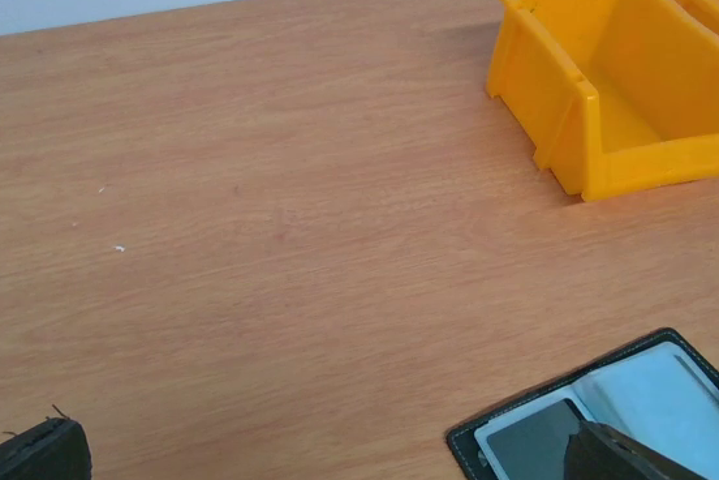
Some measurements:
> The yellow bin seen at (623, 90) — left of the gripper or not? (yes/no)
No
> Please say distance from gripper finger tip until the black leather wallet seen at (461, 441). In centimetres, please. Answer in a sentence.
From the fingertips, the distance to the black leather wallet seen at (461, 441) comes to 19.1 cm.
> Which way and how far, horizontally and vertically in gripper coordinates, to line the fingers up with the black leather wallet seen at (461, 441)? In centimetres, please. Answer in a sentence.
To line the gripper up with the black leather wallet seen at (461, 441) in its own frame, it should move 6.9 cm right and 12.3 cm down.
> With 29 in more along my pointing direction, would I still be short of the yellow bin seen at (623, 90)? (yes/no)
No
